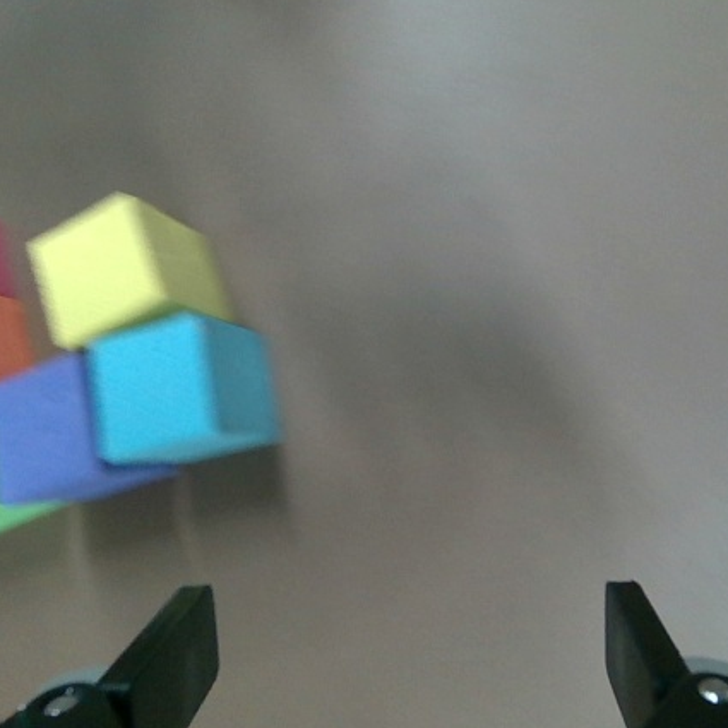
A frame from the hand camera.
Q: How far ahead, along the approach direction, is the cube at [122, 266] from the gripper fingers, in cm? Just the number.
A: 16.7
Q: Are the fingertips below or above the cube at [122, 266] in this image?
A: below
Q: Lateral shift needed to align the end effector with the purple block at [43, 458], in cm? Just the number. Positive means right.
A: -18.4
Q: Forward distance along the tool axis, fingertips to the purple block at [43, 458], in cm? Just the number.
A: 15.1
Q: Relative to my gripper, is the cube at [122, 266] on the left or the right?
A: left
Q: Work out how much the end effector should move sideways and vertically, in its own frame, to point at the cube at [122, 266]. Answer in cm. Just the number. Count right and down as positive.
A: -14.9, -8.2
